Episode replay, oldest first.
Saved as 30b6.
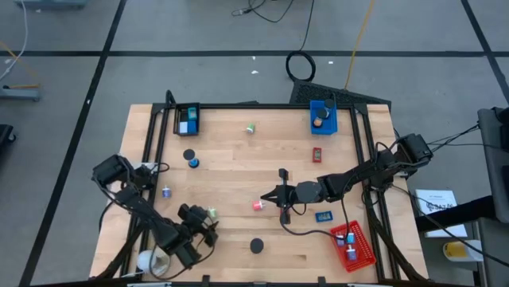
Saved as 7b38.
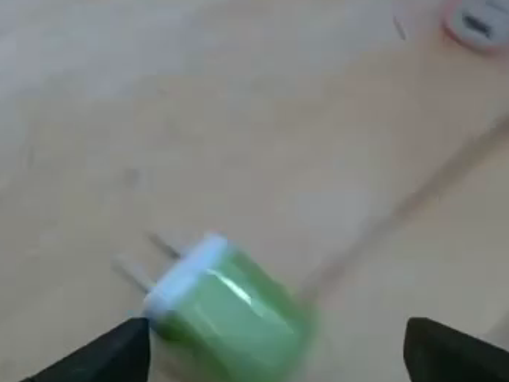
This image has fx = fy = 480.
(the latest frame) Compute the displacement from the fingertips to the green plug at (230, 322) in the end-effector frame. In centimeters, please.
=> left by 1.0 cm / up by 0.3 cm / back by 0.1 cm
